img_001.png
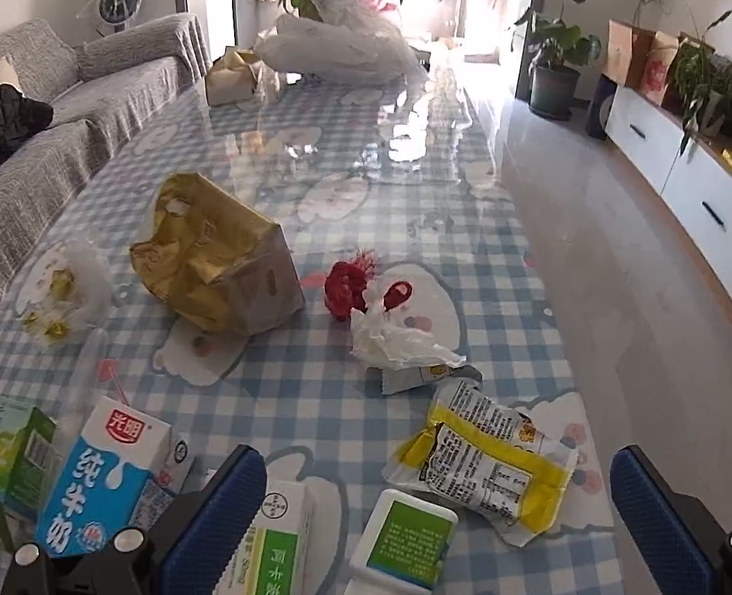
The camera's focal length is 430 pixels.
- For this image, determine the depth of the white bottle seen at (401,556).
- 6.5 inches
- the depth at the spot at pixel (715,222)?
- 36.6 inches
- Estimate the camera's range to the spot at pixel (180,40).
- 58.5 inches
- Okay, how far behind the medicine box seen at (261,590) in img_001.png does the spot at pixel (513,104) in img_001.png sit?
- 74.0 inches
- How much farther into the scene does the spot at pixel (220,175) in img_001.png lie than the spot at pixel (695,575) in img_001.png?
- 18.3 inches
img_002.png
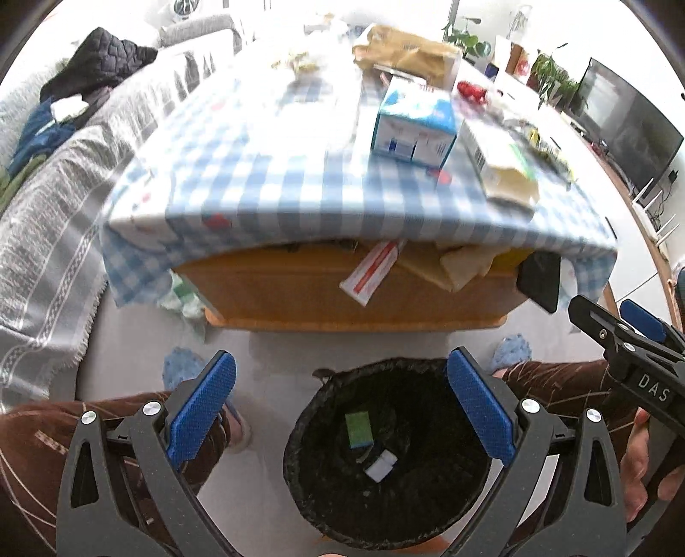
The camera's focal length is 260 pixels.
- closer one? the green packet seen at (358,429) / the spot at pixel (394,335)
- The green packet seen at (358,429)
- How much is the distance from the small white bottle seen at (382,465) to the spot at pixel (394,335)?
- 12.2 inches
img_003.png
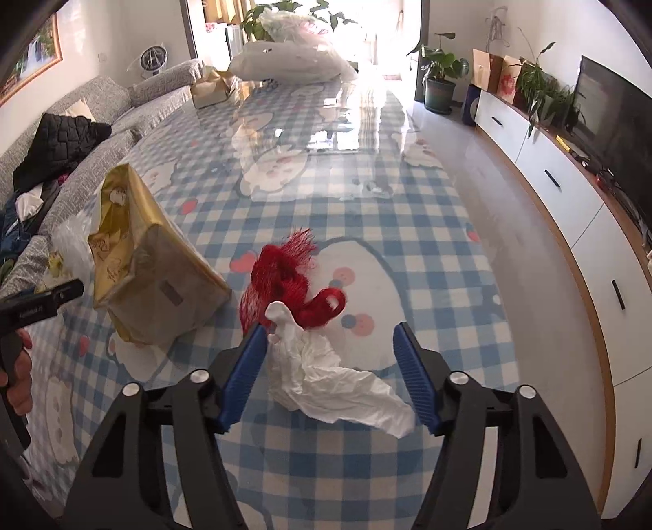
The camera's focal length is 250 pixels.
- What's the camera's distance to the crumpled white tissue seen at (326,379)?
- 3.9 inches
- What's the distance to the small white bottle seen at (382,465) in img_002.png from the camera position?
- 17.4 inches
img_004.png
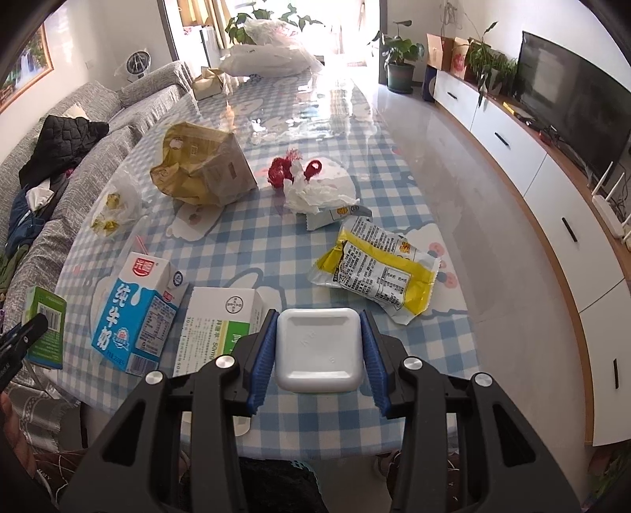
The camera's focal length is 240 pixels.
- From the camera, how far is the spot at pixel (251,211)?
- 10.5 inches
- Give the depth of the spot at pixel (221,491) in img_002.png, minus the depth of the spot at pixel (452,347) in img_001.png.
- 4.5 inches
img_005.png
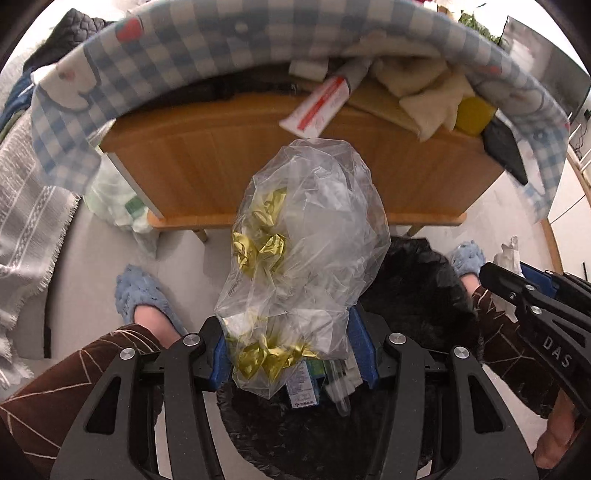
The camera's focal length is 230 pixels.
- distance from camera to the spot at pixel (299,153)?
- 4.3 inches
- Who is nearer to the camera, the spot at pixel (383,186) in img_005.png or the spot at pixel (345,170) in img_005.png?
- The spot at pixel (345,170) in img_005.png
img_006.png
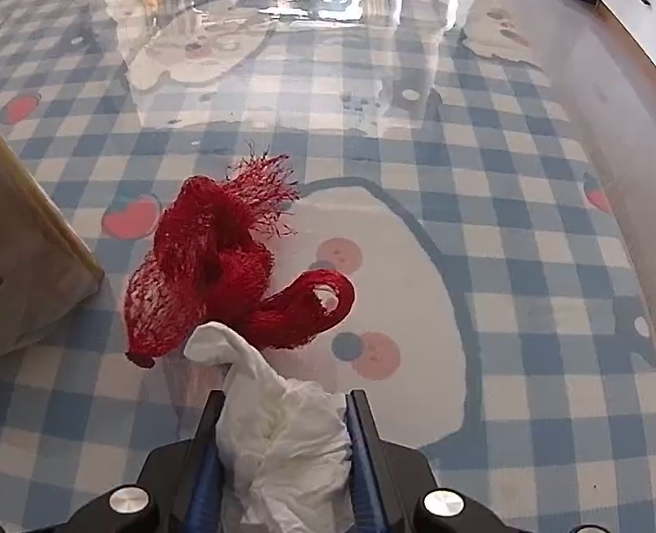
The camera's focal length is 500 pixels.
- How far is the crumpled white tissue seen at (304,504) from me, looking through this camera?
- 3.4 inches
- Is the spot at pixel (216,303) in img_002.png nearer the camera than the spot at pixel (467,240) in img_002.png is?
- No
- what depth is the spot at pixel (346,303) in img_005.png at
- 3.8 inches
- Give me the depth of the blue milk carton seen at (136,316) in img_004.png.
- 6.2 inches
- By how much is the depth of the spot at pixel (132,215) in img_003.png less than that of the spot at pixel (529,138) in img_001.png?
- 64.0 inches
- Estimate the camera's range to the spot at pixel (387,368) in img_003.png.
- 5.4 inches
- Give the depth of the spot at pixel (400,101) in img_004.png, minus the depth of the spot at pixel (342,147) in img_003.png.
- 50.6 inches
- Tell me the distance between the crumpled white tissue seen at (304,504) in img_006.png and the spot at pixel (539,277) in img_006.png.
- 4.8 inches
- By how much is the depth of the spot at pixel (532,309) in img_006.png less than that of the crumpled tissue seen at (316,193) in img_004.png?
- 2.6 inches
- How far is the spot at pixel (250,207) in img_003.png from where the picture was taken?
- 8.9 inches
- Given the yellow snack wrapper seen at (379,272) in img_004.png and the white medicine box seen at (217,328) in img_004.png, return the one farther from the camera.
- The yellow snack wrapper
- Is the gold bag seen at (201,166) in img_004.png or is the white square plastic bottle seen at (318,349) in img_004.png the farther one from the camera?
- The gold bag
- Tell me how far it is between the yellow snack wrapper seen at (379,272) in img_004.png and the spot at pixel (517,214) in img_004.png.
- 44.8 inches
